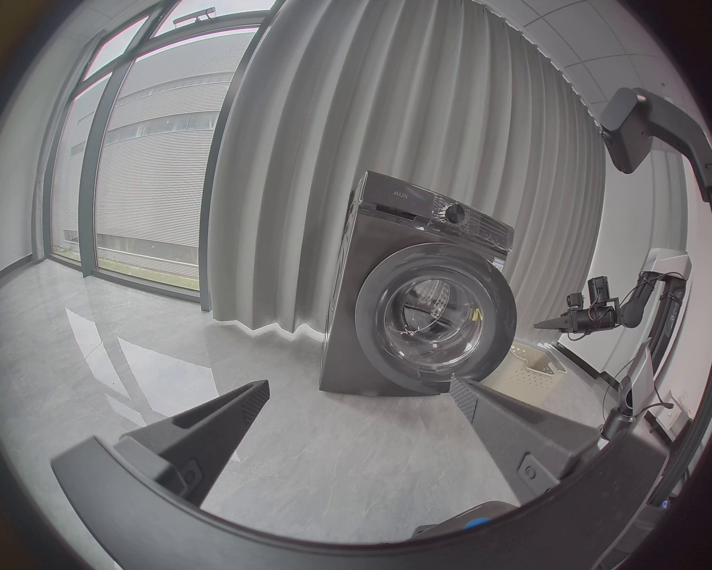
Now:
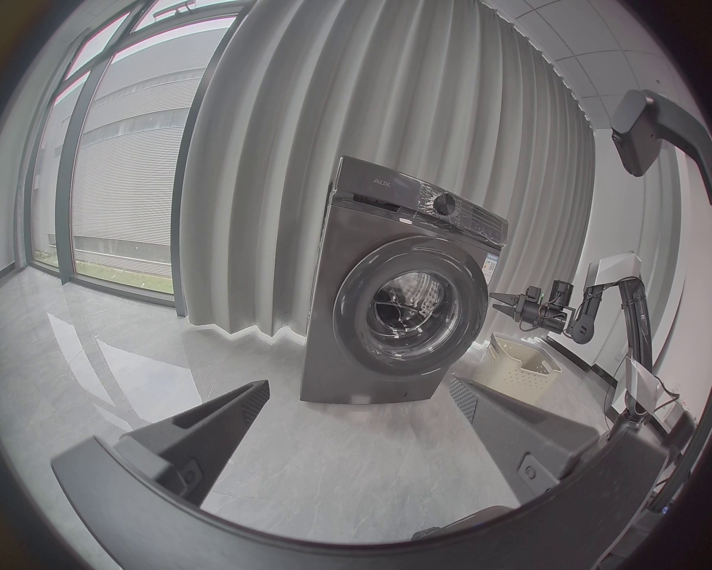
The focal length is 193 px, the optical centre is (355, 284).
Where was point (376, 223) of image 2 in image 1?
[395, 230]
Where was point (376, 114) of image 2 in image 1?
[393, 127]
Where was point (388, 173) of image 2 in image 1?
[406, 186]
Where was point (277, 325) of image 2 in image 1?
[298, 322]
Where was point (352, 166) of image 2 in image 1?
[375, 180]
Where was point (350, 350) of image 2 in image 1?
[369, 342]
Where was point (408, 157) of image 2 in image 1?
[423, 167]
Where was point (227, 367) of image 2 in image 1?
[250, 359]
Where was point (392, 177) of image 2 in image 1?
[409, 190]
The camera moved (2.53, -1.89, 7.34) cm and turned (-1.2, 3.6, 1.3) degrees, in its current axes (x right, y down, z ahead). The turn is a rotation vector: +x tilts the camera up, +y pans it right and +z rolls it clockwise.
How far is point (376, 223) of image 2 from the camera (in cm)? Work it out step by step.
Same point in image 1: (395, 230)
Lens distortion: small
Corrected for the turn = (395, 230) rotated by (1.2, -3.6, -1.3) degrees = (381, 225)
Shift in x = 381 − 376 = 5 px, too small to triangulate
Estimated depth ≈ 46.9 cm
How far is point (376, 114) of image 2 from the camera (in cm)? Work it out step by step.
Same point in image 1: (393, 127)
Lens distortion: too large to triangulate
Estimated depth ≈ 70.2 cm
